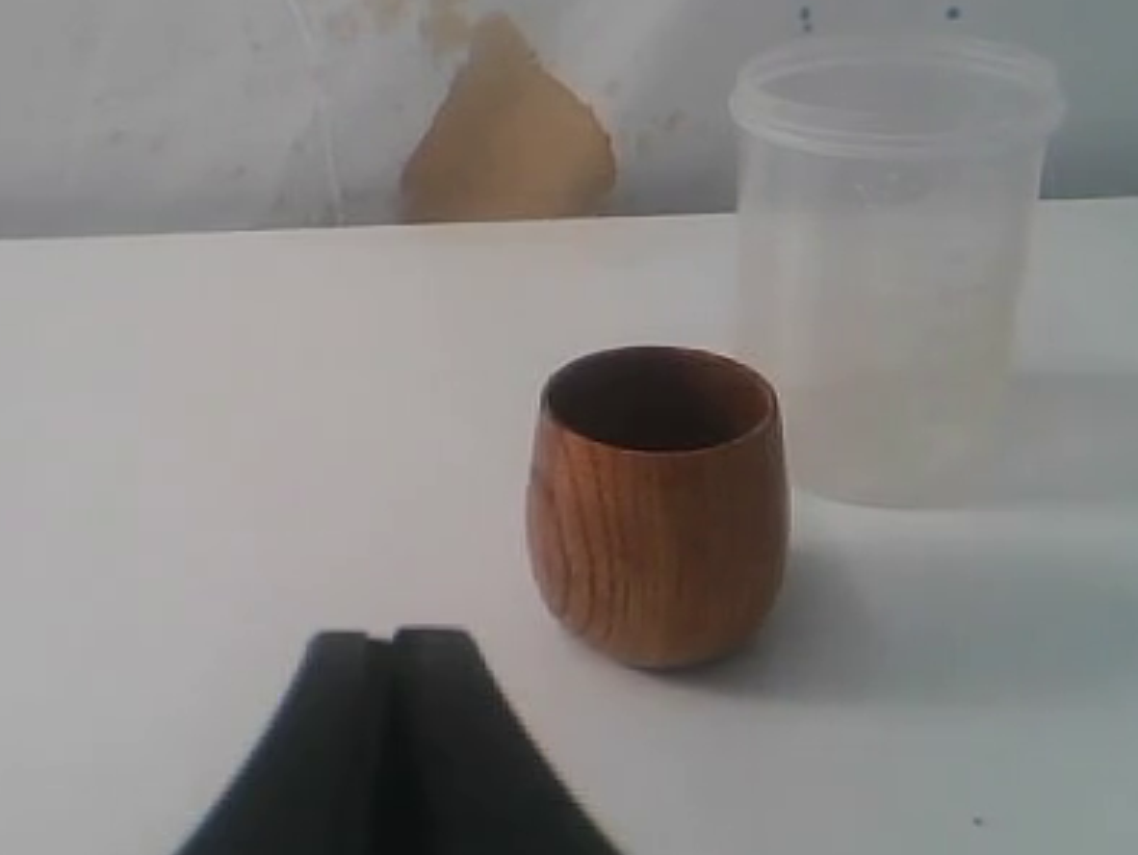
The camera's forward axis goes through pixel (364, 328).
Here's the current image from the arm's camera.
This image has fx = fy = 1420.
<question>What is the position of the wooden cup in cm, measured from the camera along the axes x right, y down, z forward?</question>
<answer>[7.9, 4.7, 38.2]</answer>
